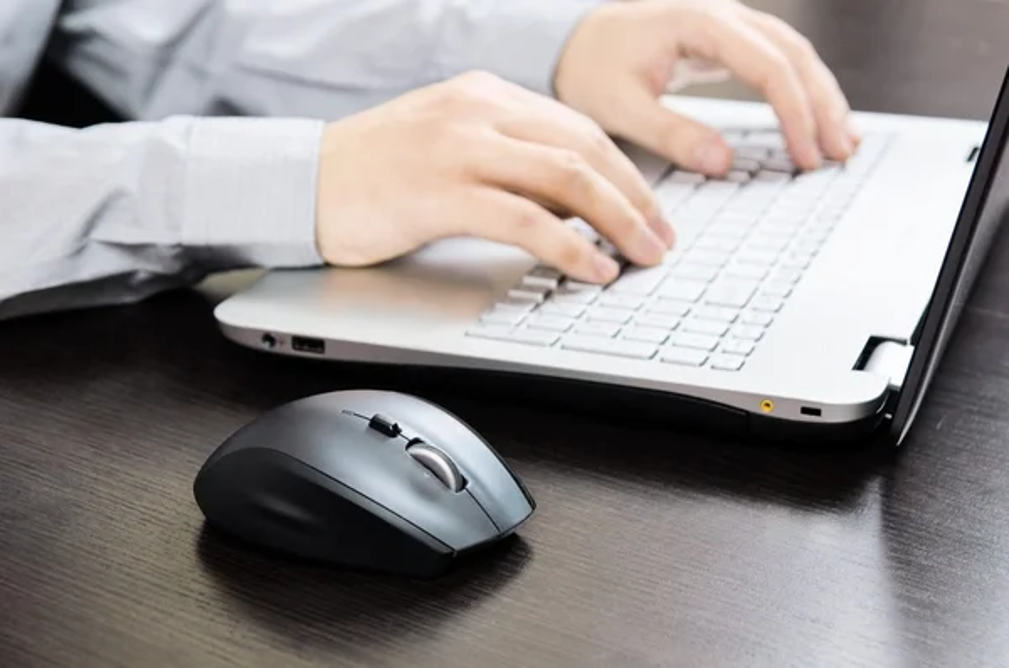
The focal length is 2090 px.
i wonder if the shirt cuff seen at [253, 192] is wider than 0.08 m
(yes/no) No.
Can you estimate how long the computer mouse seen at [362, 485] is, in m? 0.110 m.
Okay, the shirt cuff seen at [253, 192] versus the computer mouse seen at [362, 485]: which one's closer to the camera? The computer mouse.
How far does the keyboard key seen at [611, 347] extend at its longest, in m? 0.035 m.
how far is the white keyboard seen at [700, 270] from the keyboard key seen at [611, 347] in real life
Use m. 0.085 m.
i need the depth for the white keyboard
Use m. 0.843 m.
